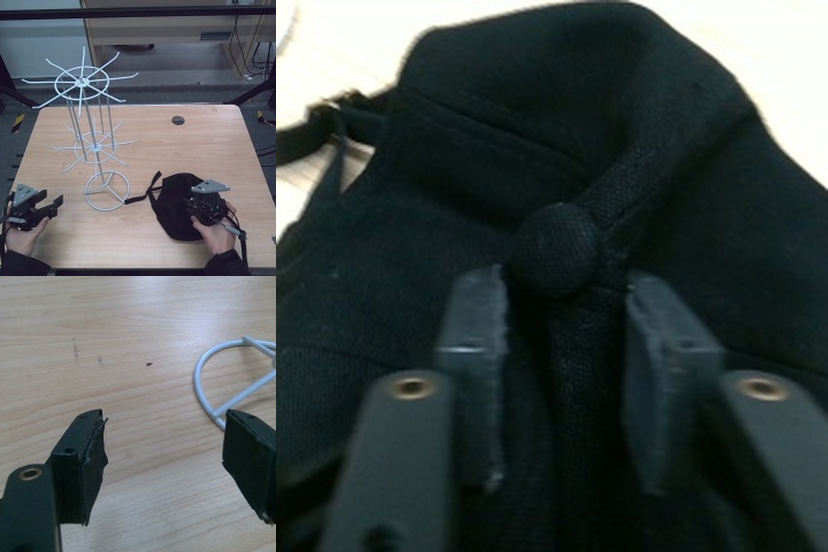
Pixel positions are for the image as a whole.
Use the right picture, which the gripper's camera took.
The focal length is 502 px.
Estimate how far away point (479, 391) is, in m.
0.076
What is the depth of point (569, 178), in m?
0.133
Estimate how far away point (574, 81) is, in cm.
12.9
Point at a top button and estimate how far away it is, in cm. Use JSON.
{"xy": [557, 247], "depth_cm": 9.6}
